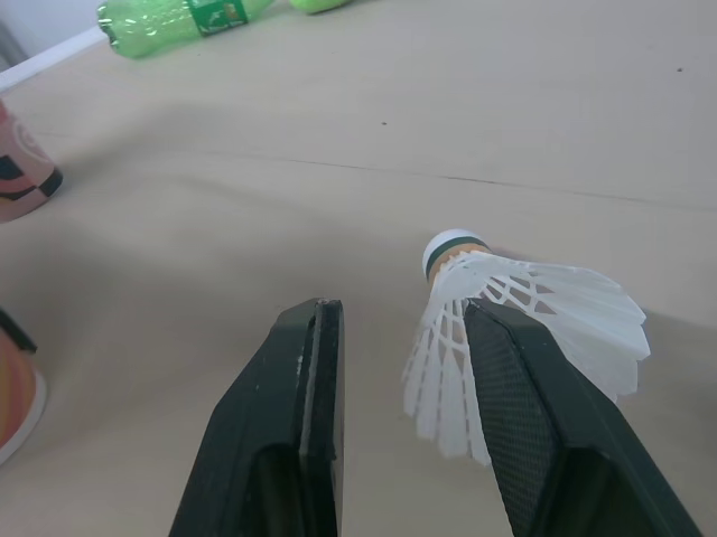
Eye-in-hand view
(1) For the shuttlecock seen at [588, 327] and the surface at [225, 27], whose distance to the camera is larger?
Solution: The surface at [225, 27]
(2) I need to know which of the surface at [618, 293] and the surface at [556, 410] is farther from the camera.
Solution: The surface at [618, 293]
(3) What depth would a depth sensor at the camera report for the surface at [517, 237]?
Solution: 0.181 meters
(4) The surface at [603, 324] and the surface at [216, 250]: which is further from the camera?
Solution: The surface at [216, 250]
